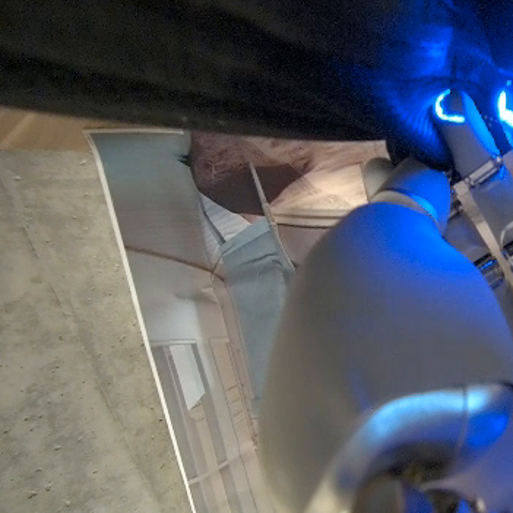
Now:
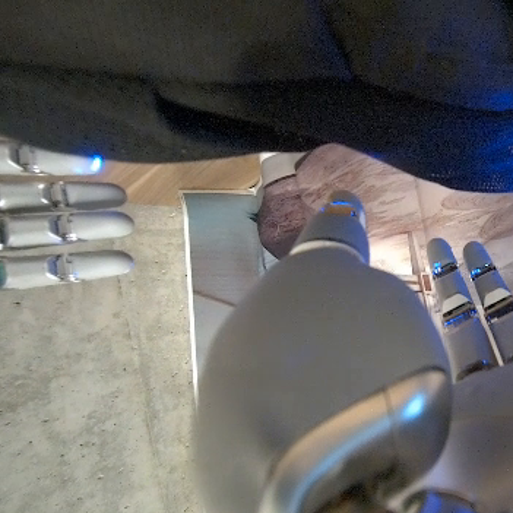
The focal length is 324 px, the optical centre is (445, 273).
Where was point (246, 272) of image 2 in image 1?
[187, 222]
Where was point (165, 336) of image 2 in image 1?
[103, 299]
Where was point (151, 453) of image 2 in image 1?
[111, 419]
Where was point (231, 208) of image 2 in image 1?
[154, 149]
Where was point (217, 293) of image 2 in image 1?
[154, 247]
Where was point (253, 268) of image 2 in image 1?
[194, 217]
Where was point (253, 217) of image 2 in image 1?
[184, 159]
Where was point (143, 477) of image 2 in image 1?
[108, 442]
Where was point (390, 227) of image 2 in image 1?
[341, 158]
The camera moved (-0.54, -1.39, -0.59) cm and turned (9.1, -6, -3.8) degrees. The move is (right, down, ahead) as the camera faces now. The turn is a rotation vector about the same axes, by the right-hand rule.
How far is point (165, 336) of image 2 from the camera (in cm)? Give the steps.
In image 1: (103, 299)
Lens distortion: small
Corrected for the turn = (103, 299) rotated by (-9.1, 6, 3.8) degrees = (160, 327)
Parallax in y = 327 - 336 = -9 px, too small to triangulate
Depth ≈ 66.3 cm
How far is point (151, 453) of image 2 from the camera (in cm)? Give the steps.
In image 1: (111, 419)
Lens distortion: small, but non-square pixels can throw off triangulation
Depth ≈ 61.8 cm
